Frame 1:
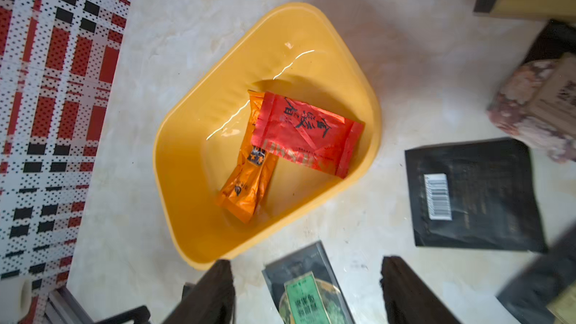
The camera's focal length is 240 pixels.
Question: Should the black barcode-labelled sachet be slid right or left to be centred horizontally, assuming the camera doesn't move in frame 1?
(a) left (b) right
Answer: (a)

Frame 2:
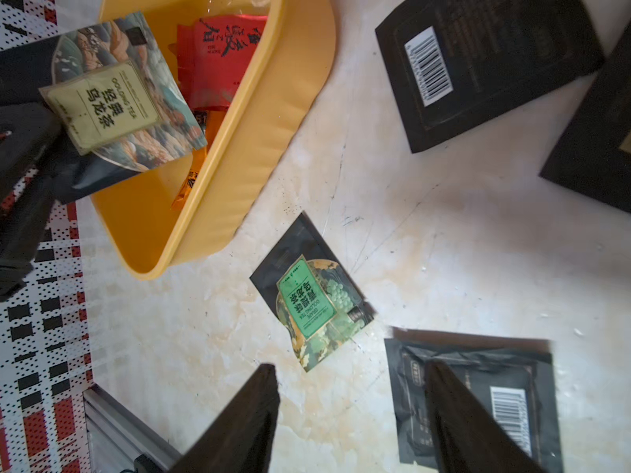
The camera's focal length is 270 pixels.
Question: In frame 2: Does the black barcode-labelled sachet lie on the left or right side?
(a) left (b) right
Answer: (b)

